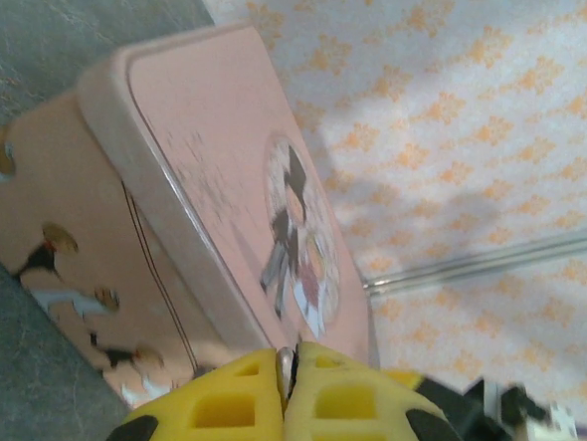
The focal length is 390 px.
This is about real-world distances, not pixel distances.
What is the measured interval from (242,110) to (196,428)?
0.15 m

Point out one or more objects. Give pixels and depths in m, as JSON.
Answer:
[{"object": "key", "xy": [284, 364], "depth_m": 0.080}, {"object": "pink tin", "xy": [213, 181], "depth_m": 0.139}]

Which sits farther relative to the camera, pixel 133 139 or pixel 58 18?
pixel 58 18

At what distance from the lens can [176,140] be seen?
0.404 ft

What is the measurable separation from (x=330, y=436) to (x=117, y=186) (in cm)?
9.4

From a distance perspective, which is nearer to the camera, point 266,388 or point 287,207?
point 266,388

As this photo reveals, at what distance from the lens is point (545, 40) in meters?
0.49

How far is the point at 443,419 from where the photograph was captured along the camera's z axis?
0.06m

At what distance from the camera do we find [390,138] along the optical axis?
601 mm

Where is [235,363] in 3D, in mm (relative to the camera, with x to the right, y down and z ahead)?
(-12, 30, 81)

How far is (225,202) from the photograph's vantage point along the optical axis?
143mm

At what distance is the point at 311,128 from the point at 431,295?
0.50 meters

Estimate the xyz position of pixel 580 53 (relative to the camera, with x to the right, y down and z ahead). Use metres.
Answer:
(0.366, -0.213, 0.501)

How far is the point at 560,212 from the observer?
0.74 meters

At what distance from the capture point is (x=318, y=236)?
0.25 m

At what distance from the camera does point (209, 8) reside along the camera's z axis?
43.9 centimetres

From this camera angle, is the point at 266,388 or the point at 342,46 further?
the point at 342,46

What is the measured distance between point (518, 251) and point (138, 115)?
880 millimetres
